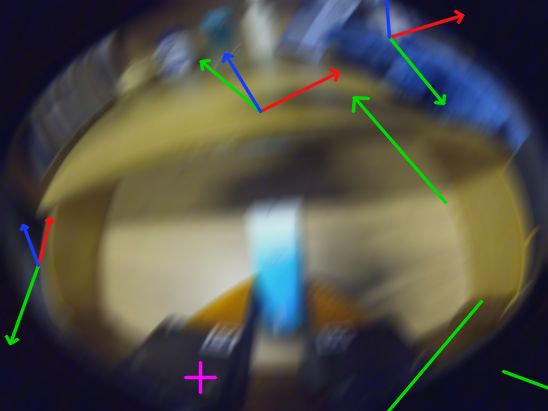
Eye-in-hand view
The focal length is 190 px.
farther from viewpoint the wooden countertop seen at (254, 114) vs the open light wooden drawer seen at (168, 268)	the open light wooden drawer
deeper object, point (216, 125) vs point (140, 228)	point (140, 228)
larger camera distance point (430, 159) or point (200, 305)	point (430, 159)
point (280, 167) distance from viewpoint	20 cm
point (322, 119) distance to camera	7 cm
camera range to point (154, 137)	8 cm
